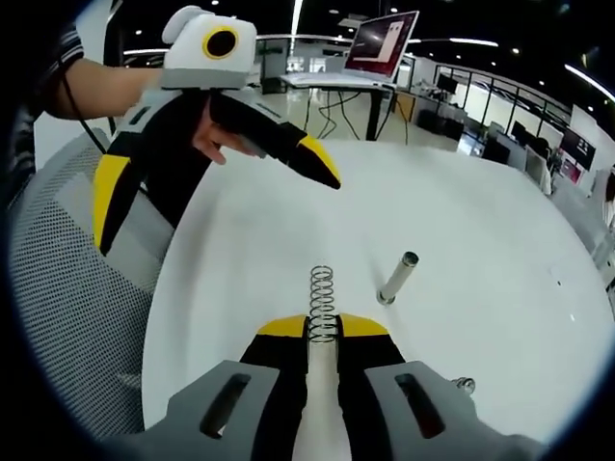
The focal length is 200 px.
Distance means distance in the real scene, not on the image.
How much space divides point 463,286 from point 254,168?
0.344 meters

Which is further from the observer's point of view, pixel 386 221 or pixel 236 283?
pixel 386 221

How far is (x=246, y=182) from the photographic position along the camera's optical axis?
0.957ft

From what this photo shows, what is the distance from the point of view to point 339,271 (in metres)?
0.185

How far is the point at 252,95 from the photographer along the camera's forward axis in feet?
0.502

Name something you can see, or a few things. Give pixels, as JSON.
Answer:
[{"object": "spring", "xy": [321, 293]}, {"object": "grey mesh chair", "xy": [76, 317]}]

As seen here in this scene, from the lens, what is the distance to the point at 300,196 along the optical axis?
0.269 m

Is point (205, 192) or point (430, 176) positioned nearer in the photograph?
point (205, 192)

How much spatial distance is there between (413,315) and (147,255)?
27.2 centimetres

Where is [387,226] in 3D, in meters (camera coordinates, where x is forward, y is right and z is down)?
(0.231, 0.096, -0.005)

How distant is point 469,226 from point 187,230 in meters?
0.390

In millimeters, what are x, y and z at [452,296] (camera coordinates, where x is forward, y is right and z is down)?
(158, 144, 67)

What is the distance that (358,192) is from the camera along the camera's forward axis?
281mm

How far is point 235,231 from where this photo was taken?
217 mm

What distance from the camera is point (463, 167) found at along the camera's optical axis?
410mm

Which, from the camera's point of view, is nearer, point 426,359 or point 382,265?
point 426,359

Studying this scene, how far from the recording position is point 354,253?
20.1 cm
